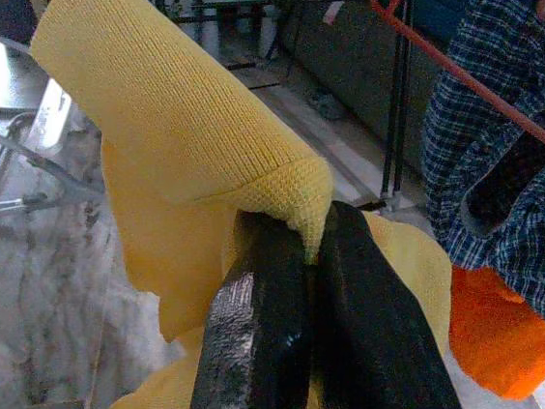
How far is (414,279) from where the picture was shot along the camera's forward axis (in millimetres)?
107

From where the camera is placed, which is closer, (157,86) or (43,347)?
(157,86)

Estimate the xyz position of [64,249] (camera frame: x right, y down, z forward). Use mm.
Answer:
(-459, 100, 865)

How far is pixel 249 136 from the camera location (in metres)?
0.072

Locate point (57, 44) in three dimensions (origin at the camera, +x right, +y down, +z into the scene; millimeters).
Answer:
(-47, -35, 85)

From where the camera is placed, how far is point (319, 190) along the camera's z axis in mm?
71

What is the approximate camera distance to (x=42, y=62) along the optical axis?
8.9 centimetres

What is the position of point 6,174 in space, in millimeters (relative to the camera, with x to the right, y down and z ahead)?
(-651, -73, 954)

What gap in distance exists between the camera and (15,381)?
697 mm

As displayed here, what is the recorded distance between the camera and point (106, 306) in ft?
2.633

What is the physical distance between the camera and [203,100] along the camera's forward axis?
7.5 cm

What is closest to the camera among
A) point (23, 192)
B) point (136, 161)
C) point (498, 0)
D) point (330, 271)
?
point (330, 271)

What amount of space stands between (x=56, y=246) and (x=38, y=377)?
0.277 m

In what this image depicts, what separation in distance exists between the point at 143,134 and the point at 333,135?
1213 mm

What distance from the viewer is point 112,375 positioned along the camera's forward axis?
2.376ft

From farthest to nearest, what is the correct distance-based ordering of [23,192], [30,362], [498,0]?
[23,192] > [30,362] > [498,0]

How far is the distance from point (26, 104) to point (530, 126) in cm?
124.0

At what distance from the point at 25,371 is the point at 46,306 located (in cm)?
12.4

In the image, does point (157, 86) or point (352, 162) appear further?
point (352, 162)

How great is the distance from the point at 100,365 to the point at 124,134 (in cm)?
77.4

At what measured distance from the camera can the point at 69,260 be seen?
2.792 ft

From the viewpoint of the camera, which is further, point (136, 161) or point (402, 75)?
point (402, 75)

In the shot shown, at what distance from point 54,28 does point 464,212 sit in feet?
1.585
